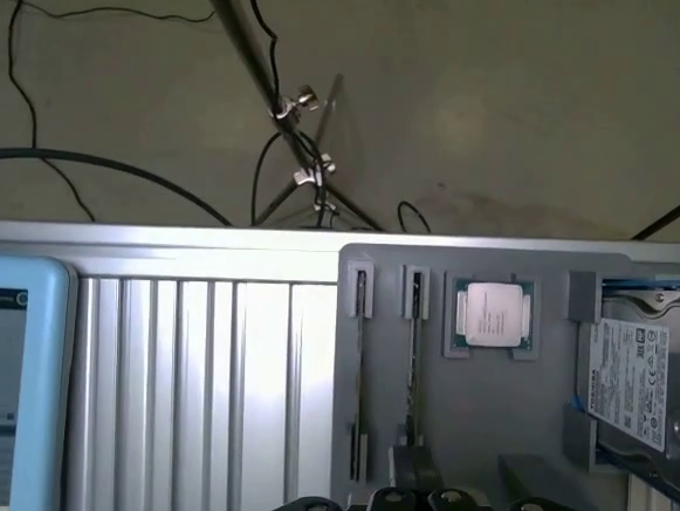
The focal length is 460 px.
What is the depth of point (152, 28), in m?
1.172
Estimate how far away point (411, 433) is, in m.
0.306
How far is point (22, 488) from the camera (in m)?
0.282
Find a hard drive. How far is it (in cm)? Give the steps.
Location: (677, 362)
Endpoints: (663, 291), (663, 491)
Span in pixels = 491 - 291 = 200 px
Actual span ≈ 10.0 cm
Distance = focal length * actual span / span in pixels = 460 * 10.0 / 200 = 23.0 cm
